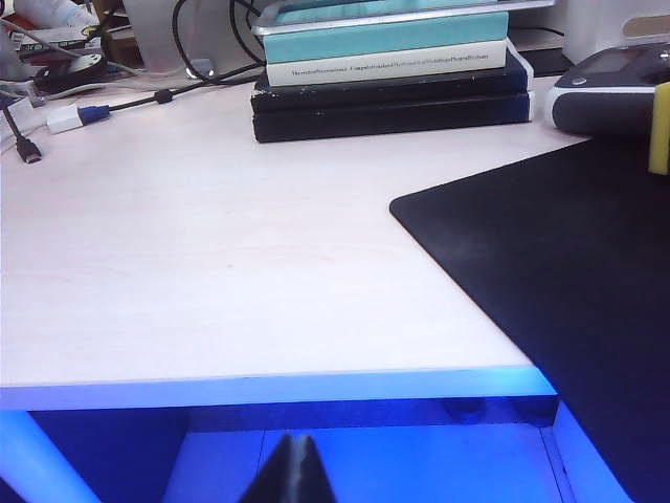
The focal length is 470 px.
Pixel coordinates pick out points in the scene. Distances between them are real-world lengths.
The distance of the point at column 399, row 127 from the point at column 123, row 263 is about 12.0 inches.
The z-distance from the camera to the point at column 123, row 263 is 14.7 inches.
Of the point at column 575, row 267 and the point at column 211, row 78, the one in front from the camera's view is the point at column 575, row 267.
